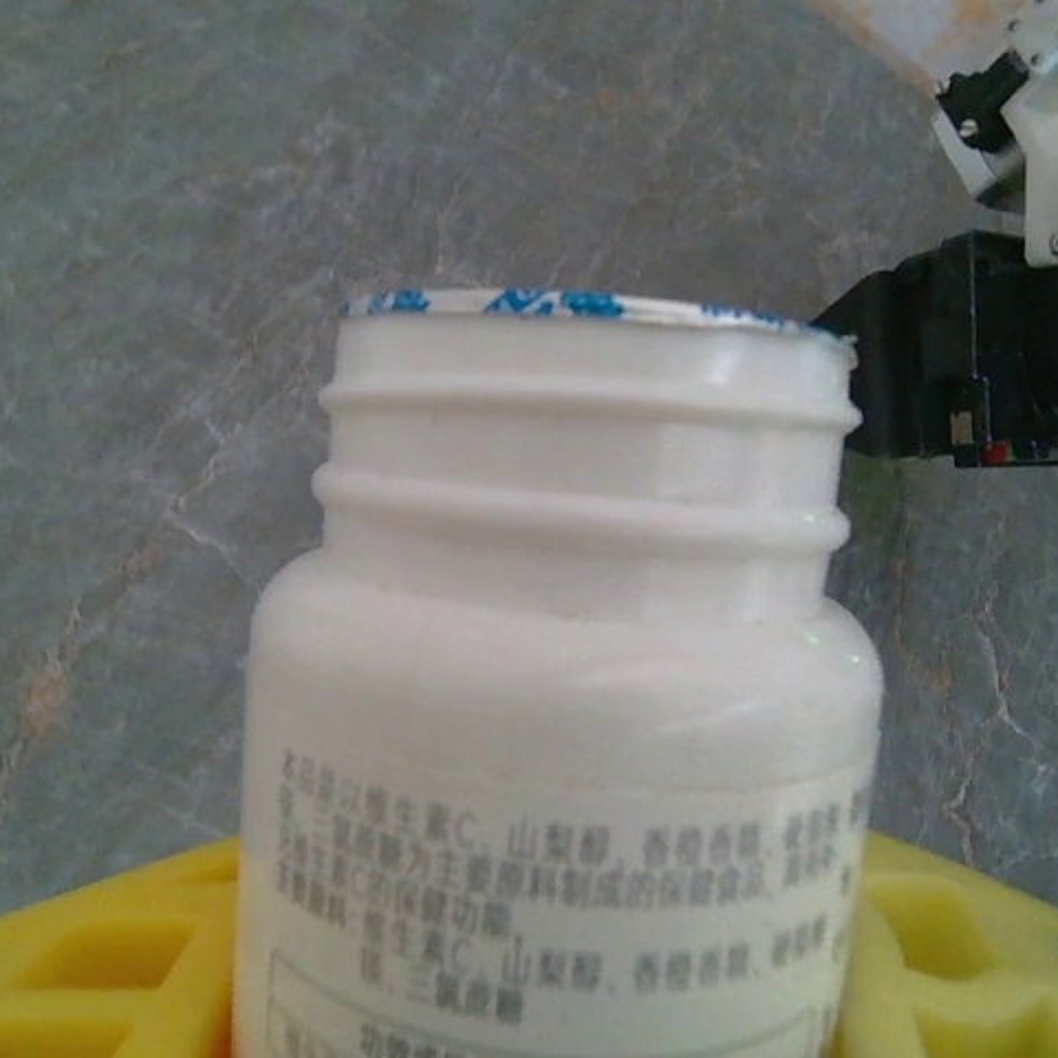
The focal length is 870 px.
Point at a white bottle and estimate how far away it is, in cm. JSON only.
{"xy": [558, 743], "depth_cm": 4.9}
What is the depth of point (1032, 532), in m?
0.35
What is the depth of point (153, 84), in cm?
34.6
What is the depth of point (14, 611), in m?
0.24
